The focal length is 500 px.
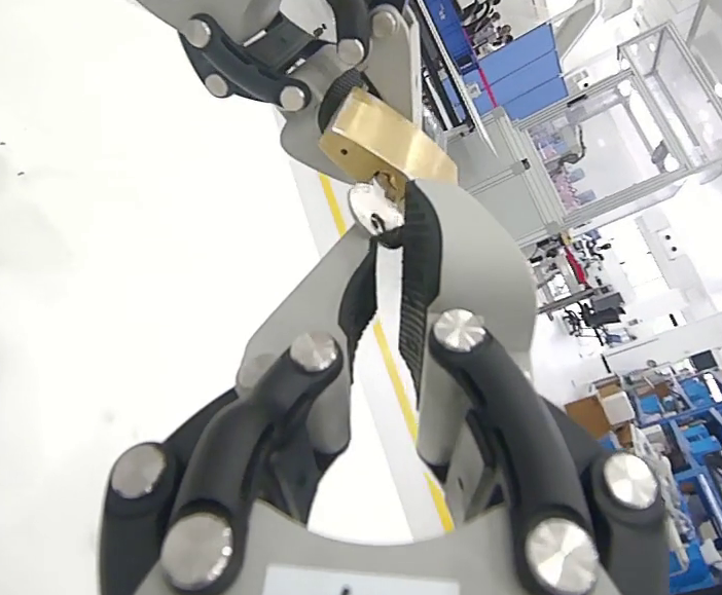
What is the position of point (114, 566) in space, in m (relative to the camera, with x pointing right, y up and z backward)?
(-0.032, -0.035, -0.067)

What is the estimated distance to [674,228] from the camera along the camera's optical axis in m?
6.120

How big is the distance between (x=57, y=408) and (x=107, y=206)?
0.510ft

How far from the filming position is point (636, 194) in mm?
3014

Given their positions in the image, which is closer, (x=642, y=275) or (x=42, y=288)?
(x=42, y=288)

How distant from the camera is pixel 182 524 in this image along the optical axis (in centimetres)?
6.5

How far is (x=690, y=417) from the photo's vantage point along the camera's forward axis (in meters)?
4.768

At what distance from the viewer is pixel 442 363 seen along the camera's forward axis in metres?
0.087

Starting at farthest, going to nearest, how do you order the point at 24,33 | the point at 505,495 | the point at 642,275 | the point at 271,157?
the point at 642,275
the point at 271,157
the point at 24,33
the point at 505,495

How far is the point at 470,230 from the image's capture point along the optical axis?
0.350ft

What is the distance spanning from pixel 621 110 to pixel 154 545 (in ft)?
12.725

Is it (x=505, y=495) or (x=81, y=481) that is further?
(x=81, y=481)

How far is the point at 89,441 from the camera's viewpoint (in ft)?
1.014

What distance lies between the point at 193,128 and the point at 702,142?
11.083 feet

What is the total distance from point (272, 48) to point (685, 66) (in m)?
3.772

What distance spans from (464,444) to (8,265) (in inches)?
12.49

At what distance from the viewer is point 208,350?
0.413 metres

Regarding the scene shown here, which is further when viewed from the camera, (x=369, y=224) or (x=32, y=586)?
(x=32, y=586)

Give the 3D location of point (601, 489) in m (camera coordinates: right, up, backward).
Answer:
(0.034, -0.027, -0.072)

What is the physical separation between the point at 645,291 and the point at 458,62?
491.1 cm

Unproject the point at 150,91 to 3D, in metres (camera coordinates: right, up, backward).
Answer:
(-0.203, 0.199, -0.448)

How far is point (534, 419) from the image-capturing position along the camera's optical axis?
7.8cm

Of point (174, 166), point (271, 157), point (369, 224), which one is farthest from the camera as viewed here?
point (271, 157)
